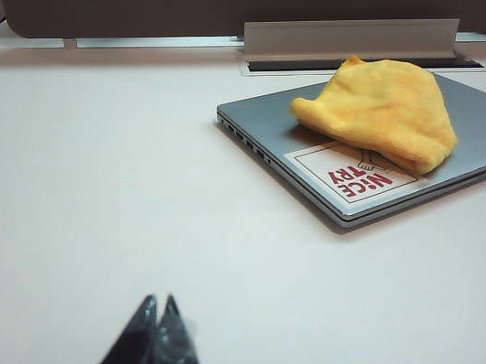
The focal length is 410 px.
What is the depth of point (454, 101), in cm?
50.0
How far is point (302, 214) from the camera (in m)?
0.354
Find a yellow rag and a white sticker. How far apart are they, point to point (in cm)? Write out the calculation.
Yellow rag: at (383, 107), depth ~ 40.4 cm
White sticker: at (359, 176), depth ~ 36.5 cm
Difference in the image plane ~ 7.5 cm
Depth difference = 40.4 - 36.5 = 3.9 cm
Distance = sqrt(difference in the image plane**2 + depth difference**2) = sqrt(7.5**2 + 3.9**2) = 8.5 cm
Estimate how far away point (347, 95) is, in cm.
45.3
